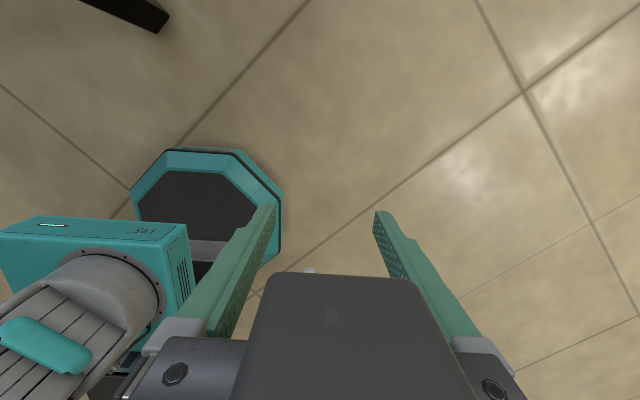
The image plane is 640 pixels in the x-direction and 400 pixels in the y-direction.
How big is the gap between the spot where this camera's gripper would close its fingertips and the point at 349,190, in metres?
0.690

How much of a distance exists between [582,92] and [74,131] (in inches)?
63.63

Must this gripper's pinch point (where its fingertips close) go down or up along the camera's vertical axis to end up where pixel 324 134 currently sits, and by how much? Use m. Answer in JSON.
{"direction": "up", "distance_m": 0.227}

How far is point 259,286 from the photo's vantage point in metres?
1.008

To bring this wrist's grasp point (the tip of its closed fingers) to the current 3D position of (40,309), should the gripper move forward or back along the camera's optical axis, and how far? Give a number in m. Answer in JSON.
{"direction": "forward", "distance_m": 0.131}

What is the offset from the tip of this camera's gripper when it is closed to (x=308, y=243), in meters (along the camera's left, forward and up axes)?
(0.048, 0.761, -0.158)

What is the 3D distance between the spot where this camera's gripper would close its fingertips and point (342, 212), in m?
0.717

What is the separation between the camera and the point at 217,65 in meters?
0.708

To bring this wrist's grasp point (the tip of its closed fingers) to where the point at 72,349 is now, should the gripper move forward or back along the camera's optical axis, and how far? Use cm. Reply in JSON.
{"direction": "forward", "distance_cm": 12.6}

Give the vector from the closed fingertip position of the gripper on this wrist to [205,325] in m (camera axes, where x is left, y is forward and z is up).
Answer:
(0.038, -0.097, -0.025)

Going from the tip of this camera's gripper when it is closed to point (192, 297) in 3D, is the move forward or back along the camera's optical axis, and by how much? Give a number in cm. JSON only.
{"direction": "back", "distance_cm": 8.7}

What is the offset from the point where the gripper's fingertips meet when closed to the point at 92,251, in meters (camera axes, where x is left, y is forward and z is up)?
(0.369, 0.213, -0.070)

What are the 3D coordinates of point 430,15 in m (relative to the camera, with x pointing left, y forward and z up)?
(-0.307, 0.660, 0.513)

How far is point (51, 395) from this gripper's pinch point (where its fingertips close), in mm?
371

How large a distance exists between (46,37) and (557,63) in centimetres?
149.1

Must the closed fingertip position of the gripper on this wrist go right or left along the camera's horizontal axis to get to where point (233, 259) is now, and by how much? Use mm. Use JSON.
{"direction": "left", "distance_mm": 41}

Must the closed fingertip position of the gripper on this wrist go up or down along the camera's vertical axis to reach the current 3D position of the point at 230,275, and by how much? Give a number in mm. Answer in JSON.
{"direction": "down", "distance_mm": 17}

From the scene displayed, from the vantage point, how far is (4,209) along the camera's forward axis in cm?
88.6

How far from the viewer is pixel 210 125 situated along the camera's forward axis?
771mm

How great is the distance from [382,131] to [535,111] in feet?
1.573
